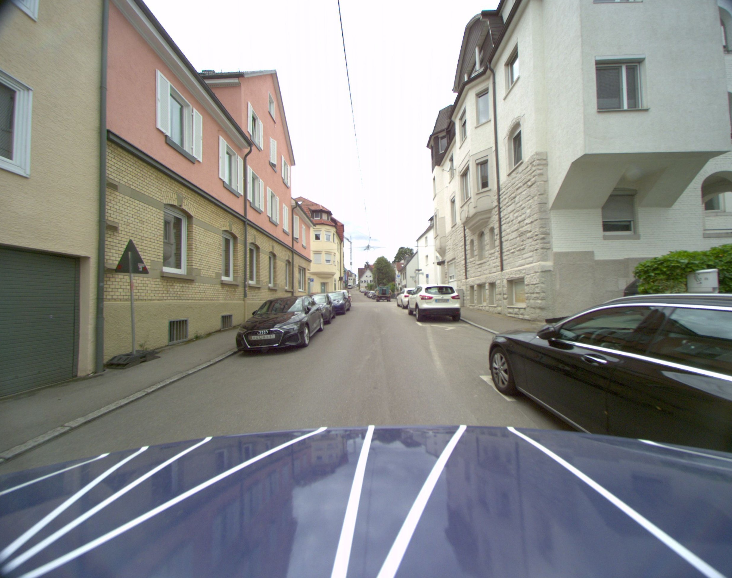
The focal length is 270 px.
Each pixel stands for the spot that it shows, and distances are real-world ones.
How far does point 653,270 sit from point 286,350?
7.88 metres

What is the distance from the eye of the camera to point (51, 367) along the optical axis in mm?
5123

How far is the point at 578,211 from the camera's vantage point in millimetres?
9002

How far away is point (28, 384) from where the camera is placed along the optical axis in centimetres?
480

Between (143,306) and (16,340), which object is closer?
(16,340)

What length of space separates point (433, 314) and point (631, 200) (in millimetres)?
7774

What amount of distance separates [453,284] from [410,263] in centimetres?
3320

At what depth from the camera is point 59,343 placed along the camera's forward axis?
5.27 metres

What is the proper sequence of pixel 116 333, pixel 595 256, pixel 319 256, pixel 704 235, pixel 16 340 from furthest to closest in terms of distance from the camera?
pixel 319 256 > pixel 704 235 > pixel 595 256 > pixel 116 333 > pixel 16 340

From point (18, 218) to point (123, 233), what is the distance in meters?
1.90

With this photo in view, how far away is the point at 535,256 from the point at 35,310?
497 inches

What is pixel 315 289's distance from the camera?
36.6m

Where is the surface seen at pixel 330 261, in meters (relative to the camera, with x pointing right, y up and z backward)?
(-4.69, 3.82, -37.05)

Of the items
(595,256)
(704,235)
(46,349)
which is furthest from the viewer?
(704,235)

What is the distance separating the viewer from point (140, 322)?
6.75m

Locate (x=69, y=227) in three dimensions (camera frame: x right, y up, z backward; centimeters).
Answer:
(-563, 118, -531)

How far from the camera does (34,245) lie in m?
4.78

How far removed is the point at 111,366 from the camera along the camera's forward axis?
19.1 feet

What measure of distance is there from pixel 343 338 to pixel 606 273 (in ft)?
29.5

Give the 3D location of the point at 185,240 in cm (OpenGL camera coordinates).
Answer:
(-566, 152, -869)

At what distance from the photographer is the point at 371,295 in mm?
62164

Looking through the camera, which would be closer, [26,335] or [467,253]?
[26,335]
